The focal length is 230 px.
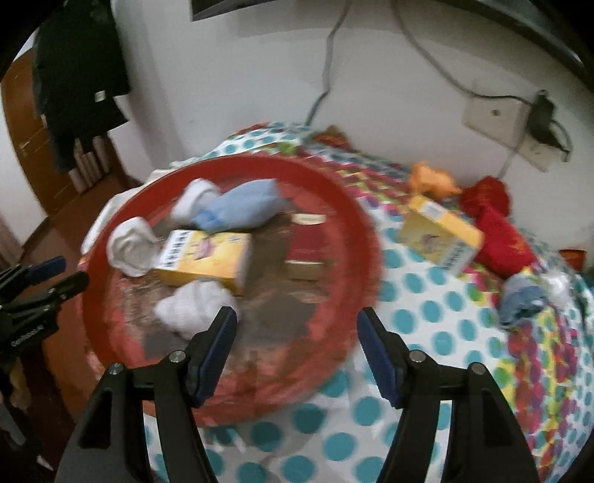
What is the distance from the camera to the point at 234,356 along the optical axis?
0.554 feet

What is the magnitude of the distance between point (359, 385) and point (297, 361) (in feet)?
0.17

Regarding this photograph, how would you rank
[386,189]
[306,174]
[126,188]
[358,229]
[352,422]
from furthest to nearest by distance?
[126,188]
[386,189]
[306,174]
[358,229]
[352,422]

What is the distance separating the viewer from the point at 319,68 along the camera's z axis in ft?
1.06

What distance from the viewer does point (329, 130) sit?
0.40 meters

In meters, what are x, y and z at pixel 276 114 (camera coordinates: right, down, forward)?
(-0.043, -0.312, 0.450)

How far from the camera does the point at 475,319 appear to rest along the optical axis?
0.17m

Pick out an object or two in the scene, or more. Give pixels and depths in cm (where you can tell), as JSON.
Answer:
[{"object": "blue sock", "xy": [244, 204], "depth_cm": 23.0}, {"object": "orange toy", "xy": [432, 180], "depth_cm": 27.2}, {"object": "yellow box", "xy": [204, 260], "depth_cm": 19.5}, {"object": "blue-grey sock", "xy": [522, 301]}, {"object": "knotted white sock", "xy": [195, 308], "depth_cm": 16.3}, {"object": "round red tray", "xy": [356, 207], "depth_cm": 22.9}]

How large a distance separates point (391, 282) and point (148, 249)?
25.9cm

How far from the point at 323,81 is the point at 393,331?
0.42 meters

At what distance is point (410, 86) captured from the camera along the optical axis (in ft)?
0.85

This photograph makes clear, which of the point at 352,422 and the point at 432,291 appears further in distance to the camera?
the point at 432,291

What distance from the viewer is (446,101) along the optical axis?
240 mm

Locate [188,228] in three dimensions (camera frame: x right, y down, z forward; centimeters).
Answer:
(-12.9, -2.9, 25.4)

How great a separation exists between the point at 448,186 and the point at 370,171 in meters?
0.13

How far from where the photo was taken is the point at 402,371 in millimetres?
65

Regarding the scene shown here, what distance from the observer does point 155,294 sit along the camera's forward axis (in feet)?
0.67

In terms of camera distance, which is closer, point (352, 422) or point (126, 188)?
point (352, 422)
